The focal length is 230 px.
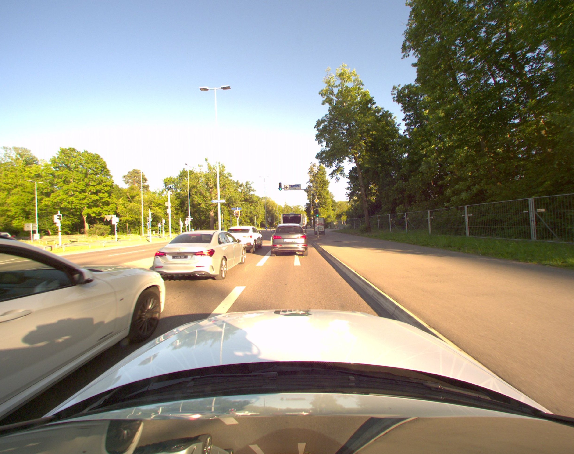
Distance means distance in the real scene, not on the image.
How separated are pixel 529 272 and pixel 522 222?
339 inches

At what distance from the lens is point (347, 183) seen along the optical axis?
3659 centimetres

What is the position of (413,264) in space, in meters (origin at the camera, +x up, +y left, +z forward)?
(-1.15, -3.96, 7.01)

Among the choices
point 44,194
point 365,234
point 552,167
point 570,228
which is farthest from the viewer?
point 44,194

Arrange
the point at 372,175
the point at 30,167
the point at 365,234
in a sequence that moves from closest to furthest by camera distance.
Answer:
the point at 365,234
the point at 372,175
the point at 30,167

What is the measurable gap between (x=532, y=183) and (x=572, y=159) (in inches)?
74.0

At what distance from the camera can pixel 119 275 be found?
2730mm

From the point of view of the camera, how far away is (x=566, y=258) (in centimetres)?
596

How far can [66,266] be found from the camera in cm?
229

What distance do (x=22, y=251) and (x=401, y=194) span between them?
86.1 ft

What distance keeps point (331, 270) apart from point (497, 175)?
1631 centimetres

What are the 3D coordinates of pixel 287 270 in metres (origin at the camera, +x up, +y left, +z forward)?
(-1.46, -0.04, 7.80)

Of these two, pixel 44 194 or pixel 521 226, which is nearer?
pixel 521 226

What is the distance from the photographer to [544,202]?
10.4m

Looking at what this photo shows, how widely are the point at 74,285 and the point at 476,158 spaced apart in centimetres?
2030

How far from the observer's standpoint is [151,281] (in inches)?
129

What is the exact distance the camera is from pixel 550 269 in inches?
217

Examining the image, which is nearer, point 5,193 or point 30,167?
point 5,193

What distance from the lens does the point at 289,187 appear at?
77.3 ft

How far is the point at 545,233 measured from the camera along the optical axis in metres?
10.3

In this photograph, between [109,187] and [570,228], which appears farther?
[109,187]

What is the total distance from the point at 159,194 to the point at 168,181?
17.8ft

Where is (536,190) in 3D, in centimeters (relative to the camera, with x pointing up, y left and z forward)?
(163, -1112, 991)
